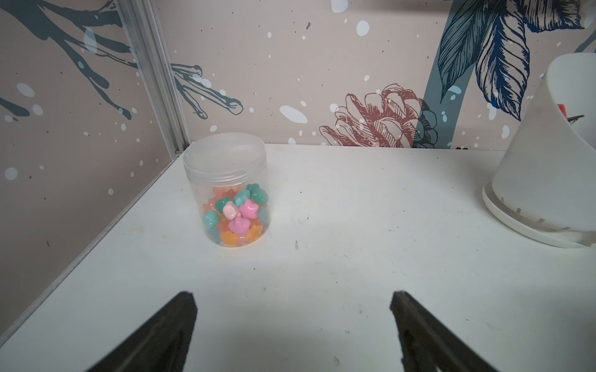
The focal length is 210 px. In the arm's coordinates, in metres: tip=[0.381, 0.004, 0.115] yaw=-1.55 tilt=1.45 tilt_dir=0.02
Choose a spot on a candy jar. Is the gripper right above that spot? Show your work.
Candy jar: at (232, 193)
Spot straight below the gripper: below the image
Error right in the image ≈ -0.062 m
Error up in the image ≈ 0.115 m
Image right, in the arm's axes = (cos(yaw), sin(yaw)) = (cos(-1.55), sin(-1.55)) = (0.021, -1.000)
Image up, in the arm's axes = (-sin(yaw), cos(yaw)) = (1.000, 0.021)
Move = error right × image right + error up × image up = -0.062 × (0.021, -1.000) + 0.115 × (1.000, 0.021) = (0.114, 0.064) m
Target = tip + move = (0.381, 0.004) + (0.114, 0.064) = (0.495, 0.068) m
Distance to move = √(0.114² + 0.064²) = 0.131 m
Lined up (within 0.02 m)? 0.131 ≥ 0.02, so no
